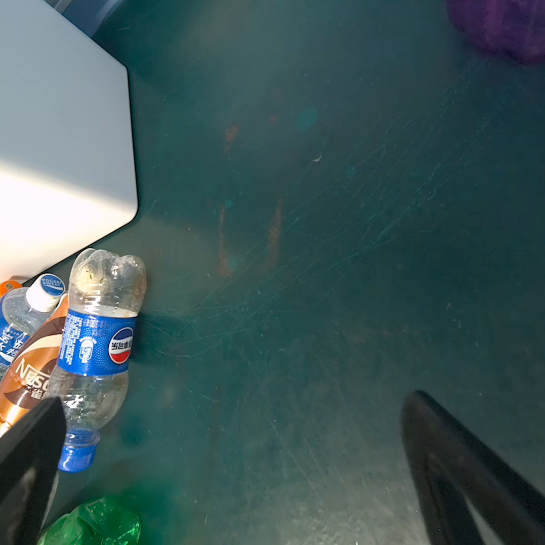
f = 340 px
[request] tool tip to the brown bottle @ (22, 389), distance please
[reply] Roughly 278mm.
[request] Along the approach axis, how far is the blue-capped bottle @ (106, 282) ahead of the jaws?
[reply] 156mm forward.
[request] My fingers vs the blue-capped bottle @ (106, 282): how far apart, left to right?
[reply] Looks like 87mm to the left.
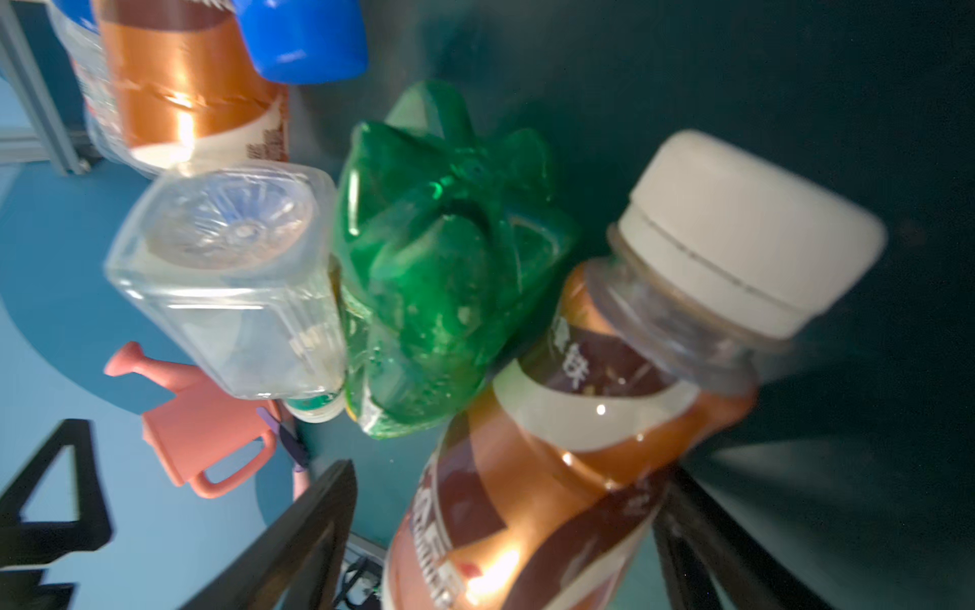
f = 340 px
[request] tool tip to the brown bottle @ (739, 246), distance please
[reply] Roughly 81mm.
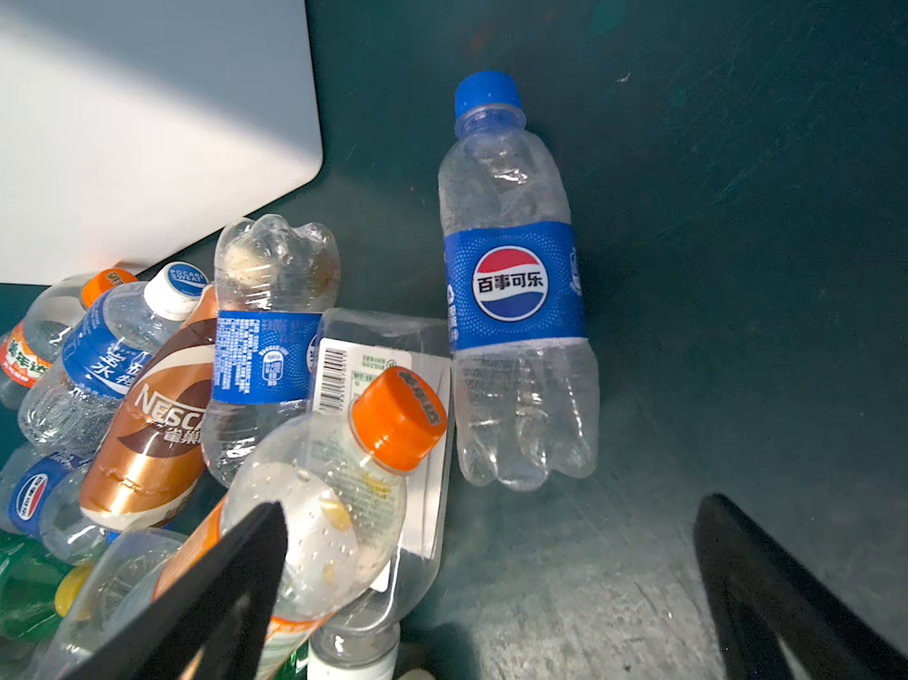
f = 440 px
[request] tool tip to the blue-capped bottle @ (523, 357), distance please
[reply] Roughly 65mm.
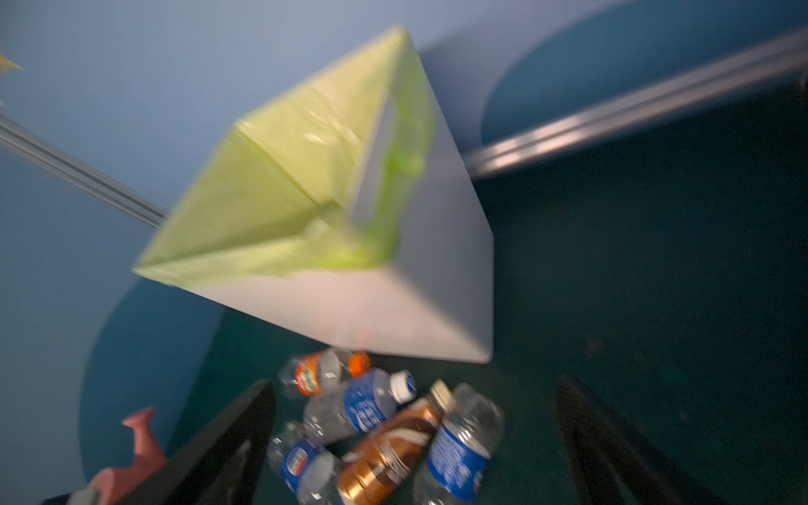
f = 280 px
[request] tool tip to the blue-capped bottle @ (467, 440), distance please
[reply] Roughly 260mm.
